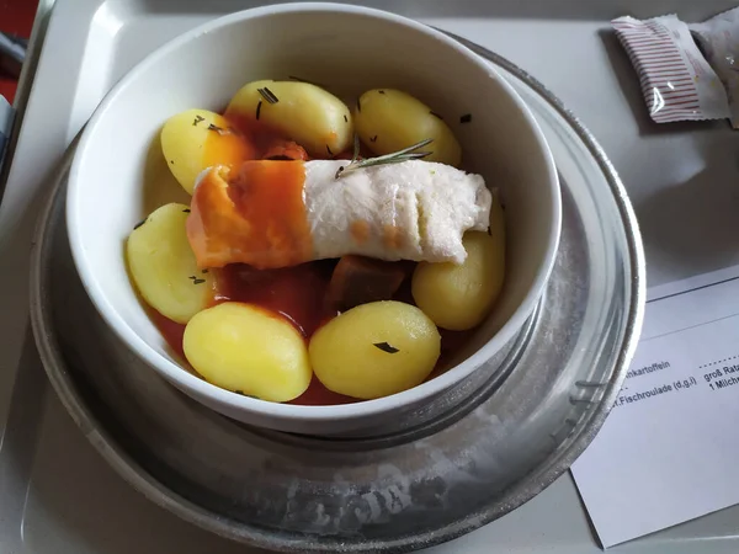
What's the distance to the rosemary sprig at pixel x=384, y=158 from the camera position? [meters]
That's 0.358 meters.

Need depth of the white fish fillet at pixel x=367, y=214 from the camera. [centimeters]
About 35.2 centimeters from the camera.

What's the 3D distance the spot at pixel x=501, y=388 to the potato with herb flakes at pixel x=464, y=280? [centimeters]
About 5.6 centimeters, straight-line.

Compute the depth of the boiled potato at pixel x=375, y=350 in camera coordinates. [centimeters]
About 33.3 centimeters from the camera.

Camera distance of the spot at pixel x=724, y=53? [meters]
The depth is 0.492 meters.

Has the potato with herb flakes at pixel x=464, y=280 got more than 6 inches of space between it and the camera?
yes

